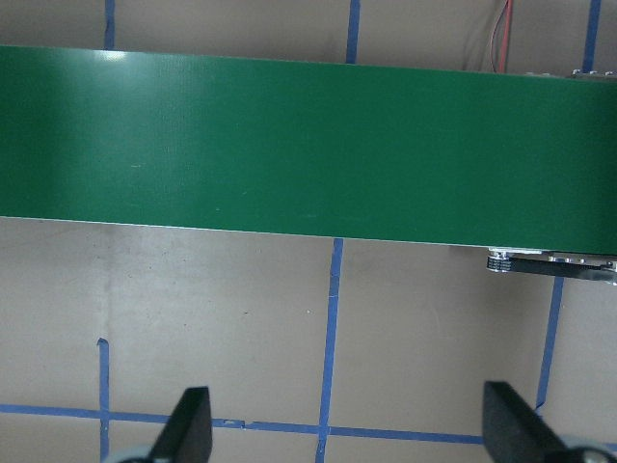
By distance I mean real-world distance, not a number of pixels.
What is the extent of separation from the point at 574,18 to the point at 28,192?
0.540 meters

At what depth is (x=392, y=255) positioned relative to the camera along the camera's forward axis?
472mm

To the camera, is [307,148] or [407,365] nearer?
[307,148]

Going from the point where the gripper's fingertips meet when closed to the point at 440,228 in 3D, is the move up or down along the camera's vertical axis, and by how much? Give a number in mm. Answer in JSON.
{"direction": "up", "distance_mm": 61}

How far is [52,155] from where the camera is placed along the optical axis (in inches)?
15.47

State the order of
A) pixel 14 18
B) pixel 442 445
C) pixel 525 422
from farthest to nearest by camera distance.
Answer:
pixel 442 445, pixel 14 18, pixel 525 422

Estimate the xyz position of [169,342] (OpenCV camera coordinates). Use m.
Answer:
(-0.154, 0.121, 0.487)

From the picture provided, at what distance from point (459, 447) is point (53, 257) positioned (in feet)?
1.604

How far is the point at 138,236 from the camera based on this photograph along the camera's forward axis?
47.2 cm

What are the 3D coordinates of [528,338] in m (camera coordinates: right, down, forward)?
(0.235, 0.115, 0.483)

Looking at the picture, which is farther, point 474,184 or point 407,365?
point 407,365

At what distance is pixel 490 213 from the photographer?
15.50 inches

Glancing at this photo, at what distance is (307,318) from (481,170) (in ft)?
0.758

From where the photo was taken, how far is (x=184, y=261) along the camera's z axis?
1.559 feet

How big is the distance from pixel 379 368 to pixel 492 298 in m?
0.142

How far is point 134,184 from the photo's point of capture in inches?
15.58

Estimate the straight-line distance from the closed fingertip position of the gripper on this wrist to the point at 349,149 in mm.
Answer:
264

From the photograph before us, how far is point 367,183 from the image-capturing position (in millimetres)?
393

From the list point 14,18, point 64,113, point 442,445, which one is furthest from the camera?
point 442,445

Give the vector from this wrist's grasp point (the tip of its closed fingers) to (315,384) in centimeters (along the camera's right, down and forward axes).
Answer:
(-0.6, 11.0, 33.2)

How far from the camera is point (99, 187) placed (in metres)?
0.396

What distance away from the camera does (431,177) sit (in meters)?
0.391

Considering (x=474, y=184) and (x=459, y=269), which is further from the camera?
(x=459, y=269)

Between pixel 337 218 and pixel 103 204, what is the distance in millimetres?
208

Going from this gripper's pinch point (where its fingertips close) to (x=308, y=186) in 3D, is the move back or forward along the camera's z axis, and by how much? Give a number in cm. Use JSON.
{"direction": "forward", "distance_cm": 23.4}

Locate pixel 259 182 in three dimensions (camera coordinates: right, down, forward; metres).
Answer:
(-0.045, -0.043, 0.395)

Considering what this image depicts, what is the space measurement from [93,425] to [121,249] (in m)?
0.206
